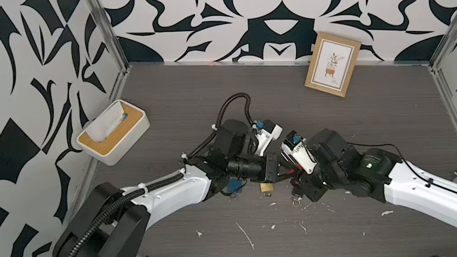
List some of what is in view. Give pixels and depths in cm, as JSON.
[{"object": "white tissue box wooden lid", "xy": [105, 139], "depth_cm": 97.3}, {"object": "wooden picture frame", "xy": [333, 63], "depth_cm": 111.6}]
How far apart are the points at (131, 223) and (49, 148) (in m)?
0.58
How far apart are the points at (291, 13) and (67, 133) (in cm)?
79.1
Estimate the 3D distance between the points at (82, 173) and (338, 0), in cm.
97.9
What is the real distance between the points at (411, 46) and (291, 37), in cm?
45.9
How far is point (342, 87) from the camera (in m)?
1.12
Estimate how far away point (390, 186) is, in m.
0.53
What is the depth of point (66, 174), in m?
0.95
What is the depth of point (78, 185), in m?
0.98
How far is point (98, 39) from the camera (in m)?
1.14
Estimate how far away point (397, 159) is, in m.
0.56
